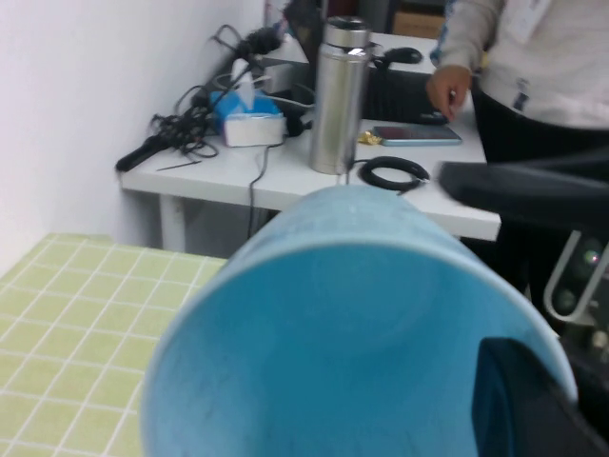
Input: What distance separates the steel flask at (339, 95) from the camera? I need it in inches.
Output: 36.8 inches, roughly.
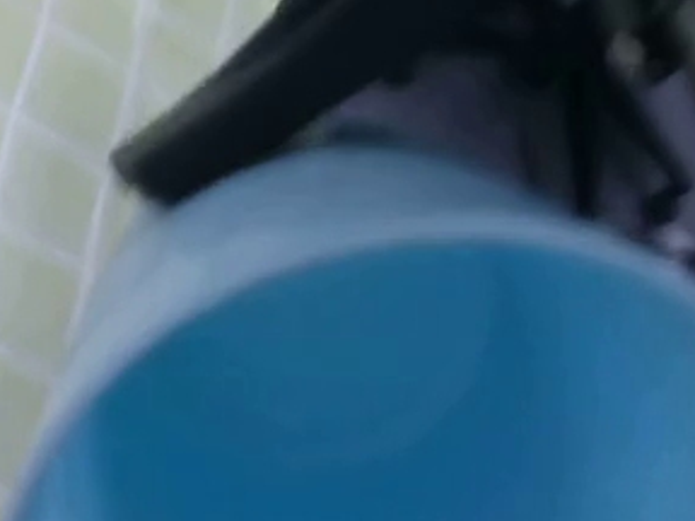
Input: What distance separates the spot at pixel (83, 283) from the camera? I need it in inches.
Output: 18.4 inches, roughly.
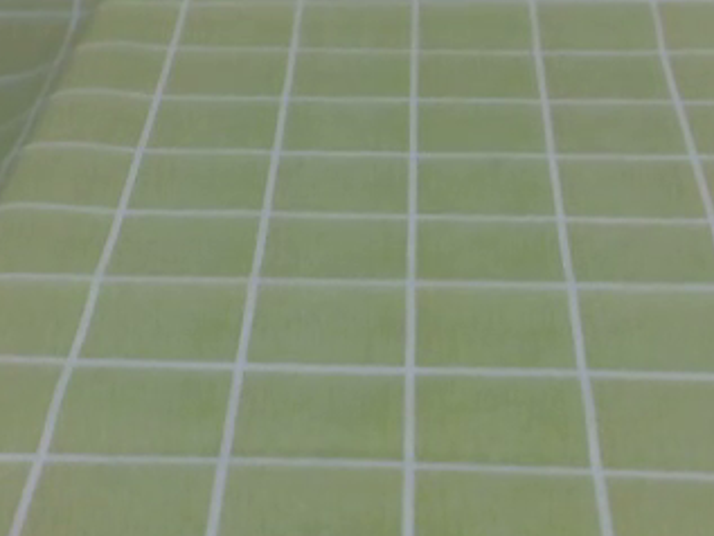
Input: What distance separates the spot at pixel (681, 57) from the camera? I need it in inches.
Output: 23.3 inches, roughly.
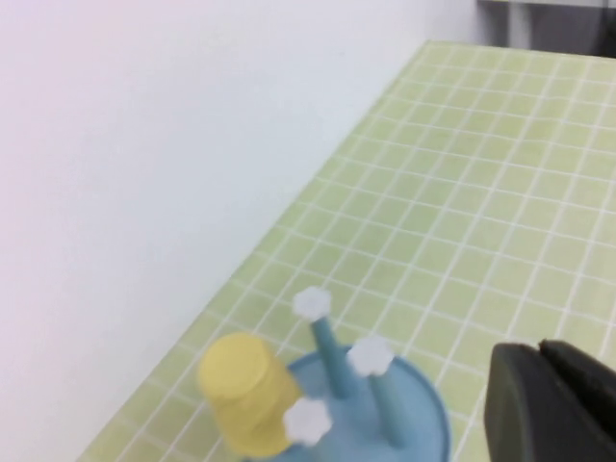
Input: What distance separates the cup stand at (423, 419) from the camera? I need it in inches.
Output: 19.2 inches, roughly.
